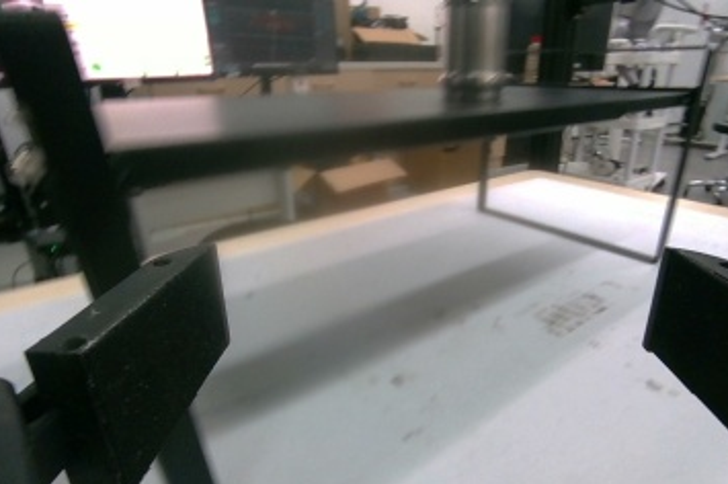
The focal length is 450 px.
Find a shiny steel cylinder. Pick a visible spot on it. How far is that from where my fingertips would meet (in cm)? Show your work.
Where the fingertips would meet: at (428, 276), depth ≈ 11.4 cm
Shiny steel cylinder: at (474, 76), depth ≈ 27.5 cm
Forward = object depth - fingertip depth = 27.5 - 11.4 = 16.1 cm
Right of the fingertips ≈ 4.3 cm
Down from the fingertips ≈ -11.3 cm
Straight-line distance = sqrt(forward^2 + right^2 + down^2) = sqrt(16.1^2 + 4.3^2 + (-11.3)^2) = 20.1 cm
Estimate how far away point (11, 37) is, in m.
0.095
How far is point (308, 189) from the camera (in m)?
2.392
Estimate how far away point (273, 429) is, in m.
0.222
